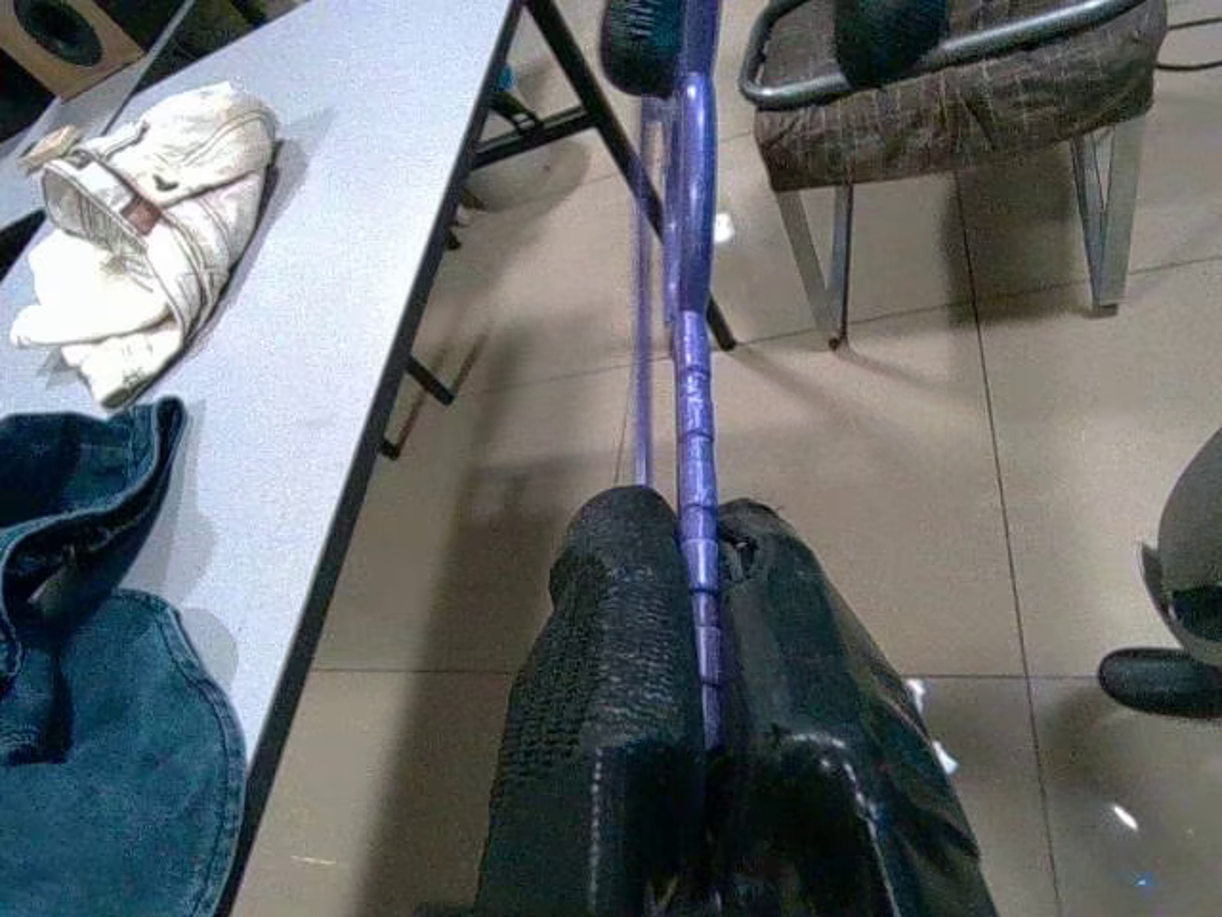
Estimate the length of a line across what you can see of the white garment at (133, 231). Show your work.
Real size ≈ 26.0 cm
Endpoints: (67, 360), (208, 86)
Apparent size = √((208 − 67)² + (360 − 86)²) = 308 px
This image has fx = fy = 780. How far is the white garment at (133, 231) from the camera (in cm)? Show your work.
Distance = focal length × real size ÷ apparent size = 780 × 26.0 ÷ 308 = 65.8 cm
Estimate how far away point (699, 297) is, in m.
0.093
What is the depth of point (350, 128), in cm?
67.5
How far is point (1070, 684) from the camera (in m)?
0.838
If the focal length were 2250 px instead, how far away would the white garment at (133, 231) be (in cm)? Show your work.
Distance = focal length × real size ÷ apparent size = 2250 × 26.0 ÷ 308 = 189.9 cm
